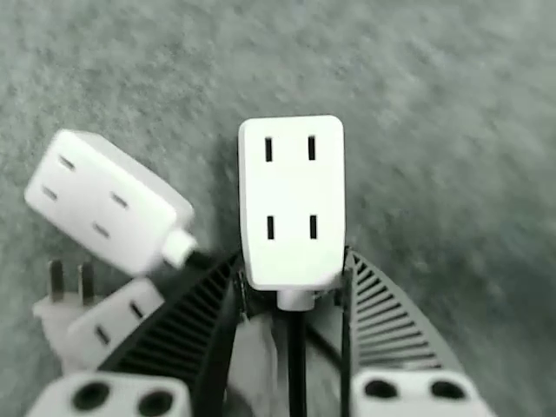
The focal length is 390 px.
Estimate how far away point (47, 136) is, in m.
0.147
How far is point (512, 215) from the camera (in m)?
0.117
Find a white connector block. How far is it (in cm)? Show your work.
Location: (89, 188)
Endpoints: (44, 157), (186, 257)
Size in pixels = √((186 − 44)² + (257 − 157)²) = 174 px
Real size ≈ 5.5 cm
Distance = focal length × real size / size in pixels = 390 × 5.5 / 174 = 12.3 cm
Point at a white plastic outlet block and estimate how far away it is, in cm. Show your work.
Location: (292, 182)
Endpoints: (290, 117), (294, 289)
Size in pixels = √((294 − 290)² + (289 − 117)²) = 172 px
Real size ≈ 4.9 cm
Distance = focal length × real size / size in pixels = 390 × 4.9 / 172 = 11.1 cm
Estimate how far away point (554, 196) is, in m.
0.114
